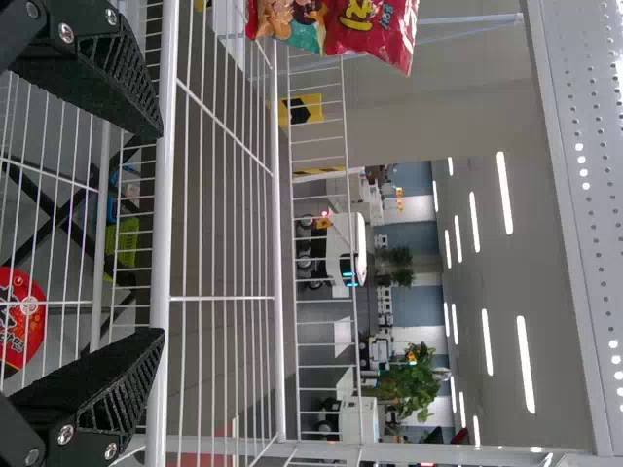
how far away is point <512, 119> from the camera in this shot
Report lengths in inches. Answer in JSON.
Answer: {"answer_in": 69.6}
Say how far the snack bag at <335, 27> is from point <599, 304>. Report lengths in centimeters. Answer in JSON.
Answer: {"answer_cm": 45.1}
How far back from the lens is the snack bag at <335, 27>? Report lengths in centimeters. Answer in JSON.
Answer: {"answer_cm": 48.4}
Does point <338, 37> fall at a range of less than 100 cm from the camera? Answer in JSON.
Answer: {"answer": true}
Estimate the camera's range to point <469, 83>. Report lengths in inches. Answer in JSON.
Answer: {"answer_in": 59.3}
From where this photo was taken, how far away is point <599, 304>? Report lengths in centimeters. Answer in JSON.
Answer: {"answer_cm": 42.0}
